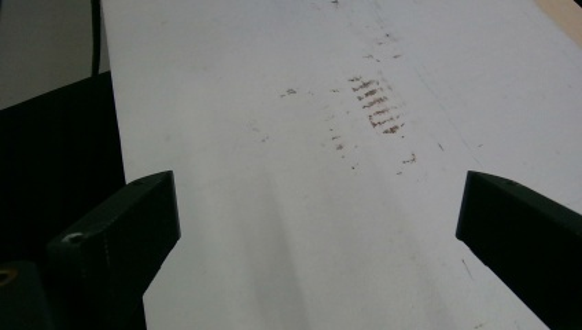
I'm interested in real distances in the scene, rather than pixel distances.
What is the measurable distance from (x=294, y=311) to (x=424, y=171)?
0.530 ft

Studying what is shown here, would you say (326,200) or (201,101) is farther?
(201,101)

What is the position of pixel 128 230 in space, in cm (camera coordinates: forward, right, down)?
(7.0, -3.8, 1.5)

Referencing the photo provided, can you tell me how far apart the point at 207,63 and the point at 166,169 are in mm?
120

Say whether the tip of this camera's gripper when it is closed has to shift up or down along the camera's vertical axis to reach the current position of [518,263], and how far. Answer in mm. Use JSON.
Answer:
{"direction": "down", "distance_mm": 19}

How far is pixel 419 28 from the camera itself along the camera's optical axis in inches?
13.40

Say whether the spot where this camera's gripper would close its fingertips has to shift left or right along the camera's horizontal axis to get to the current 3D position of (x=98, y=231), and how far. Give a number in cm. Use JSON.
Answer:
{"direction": "left", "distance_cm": 4.8}

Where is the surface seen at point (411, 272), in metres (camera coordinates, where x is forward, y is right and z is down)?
(0.228, 0.093, 0.083)

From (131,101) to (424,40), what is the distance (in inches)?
12.45

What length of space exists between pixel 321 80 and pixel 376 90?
0.06 metres

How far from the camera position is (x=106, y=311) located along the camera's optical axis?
0.202ft

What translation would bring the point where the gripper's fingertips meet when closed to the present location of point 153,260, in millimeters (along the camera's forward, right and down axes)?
(-33, -46, 19)

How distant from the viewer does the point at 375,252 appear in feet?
0.77

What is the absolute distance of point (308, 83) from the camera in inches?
11.78

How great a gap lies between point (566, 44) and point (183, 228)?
1.494 ft

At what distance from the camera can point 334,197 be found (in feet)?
0.82

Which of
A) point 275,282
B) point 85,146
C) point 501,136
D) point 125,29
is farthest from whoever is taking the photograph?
point 85,146

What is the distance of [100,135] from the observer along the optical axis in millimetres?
494

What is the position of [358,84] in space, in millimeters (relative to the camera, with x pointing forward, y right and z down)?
(302, 69, -81)

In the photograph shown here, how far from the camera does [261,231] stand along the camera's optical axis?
23.7cm

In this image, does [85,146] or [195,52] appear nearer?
[195,52]

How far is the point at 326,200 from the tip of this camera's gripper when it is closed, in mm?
141

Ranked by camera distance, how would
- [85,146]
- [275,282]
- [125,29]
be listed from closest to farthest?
[275,282] < [125,29] < [85,146]

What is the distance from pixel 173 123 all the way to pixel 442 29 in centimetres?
31.4

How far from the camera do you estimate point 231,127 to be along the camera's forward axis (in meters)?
0.28

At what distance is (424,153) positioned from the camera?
0.27 meters
